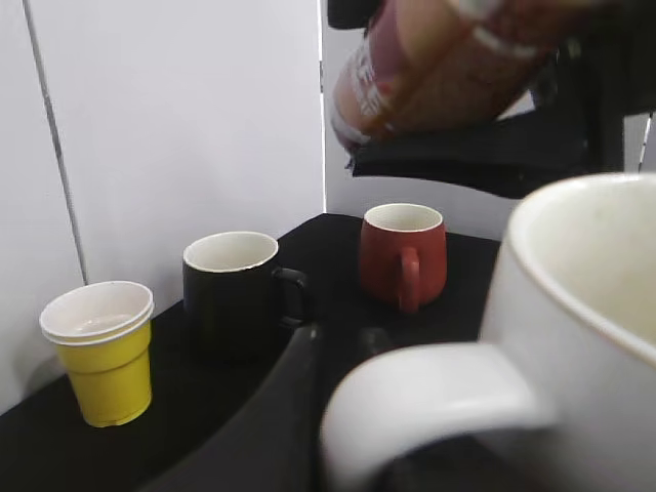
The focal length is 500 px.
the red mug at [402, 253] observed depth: 18.1 inches.
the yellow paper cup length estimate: 4.0 inches.
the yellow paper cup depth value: 12.8 inches.
